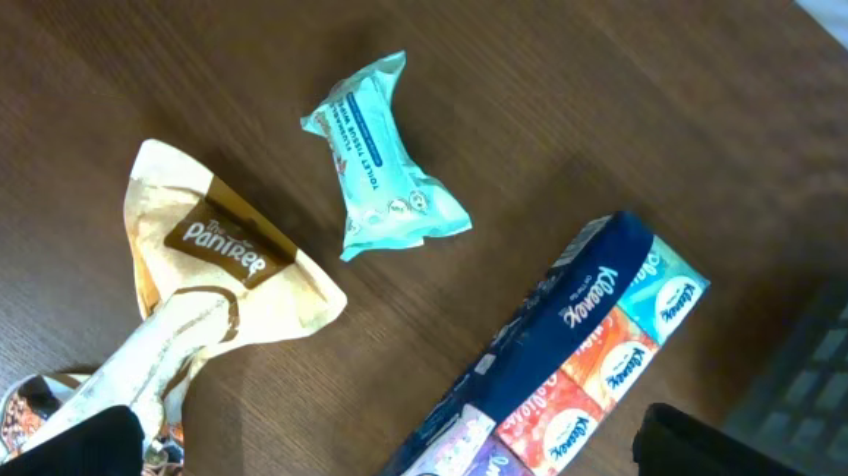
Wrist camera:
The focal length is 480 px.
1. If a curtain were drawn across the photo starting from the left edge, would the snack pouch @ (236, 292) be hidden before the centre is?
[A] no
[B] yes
B
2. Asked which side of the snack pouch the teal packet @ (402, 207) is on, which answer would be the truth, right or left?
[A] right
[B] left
A
